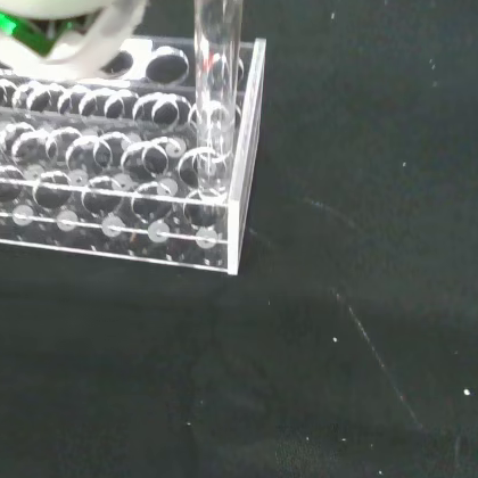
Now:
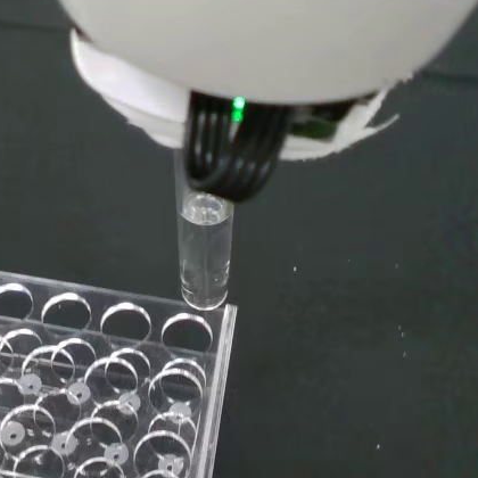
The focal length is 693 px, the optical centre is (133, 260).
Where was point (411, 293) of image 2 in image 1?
[447, 24]
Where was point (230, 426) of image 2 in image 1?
[268, 156]
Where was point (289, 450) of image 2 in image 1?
[321, 172]
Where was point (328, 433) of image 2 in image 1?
[358, 156]
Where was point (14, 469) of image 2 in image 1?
[81, 199]
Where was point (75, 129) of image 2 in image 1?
out of view
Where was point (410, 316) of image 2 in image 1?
[444, 47]
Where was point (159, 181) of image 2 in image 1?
out of view
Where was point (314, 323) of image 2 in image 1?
[351, 61]
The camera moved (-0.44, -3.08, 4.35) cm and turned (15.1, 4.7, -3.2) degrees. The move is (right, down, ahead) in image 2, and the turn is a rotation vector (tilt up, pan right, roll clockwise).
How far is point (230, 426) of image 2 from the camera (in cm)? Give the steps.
Same point in image 1: (268, 156)
Lens distortion: small
Without the rotation = (268, 156) rotated by (-15.1, -4.7, 3.2) degrees = (210, 346)
Disparity in y = 346 - 426 = -80 px
Pixels from centre = 346 - 260 = 86 px
Depth = (focal length × move down - pixels from centre × move ahead) / disparity = (693 × (-3.08) - 86 × 4.35) / (-80) = (-2134.44 - 374.1) / (-80) = -2508.54 / (-80) = 31.4 cm
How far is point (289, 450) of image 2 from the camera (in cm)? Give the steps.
Same point in image 1: (321, 172)
Lens distortion: small
Without the rotation = (321, 172) rotated by (-15.1, -4.7, 3.2) degrees = (261, 365)
Disparity in y = 365 - 450 = -85 px
Pixels from centre = 365 - 260 = 105 px
Depth = (focal length × move down - pixels from centre × move ahead) / disparity = (693 × (-3.08) - 105 × 4.35) / (-85) = (-2134.44 - 456.75) / (-85) = -2591.19 / (-85) = 30.5 cm
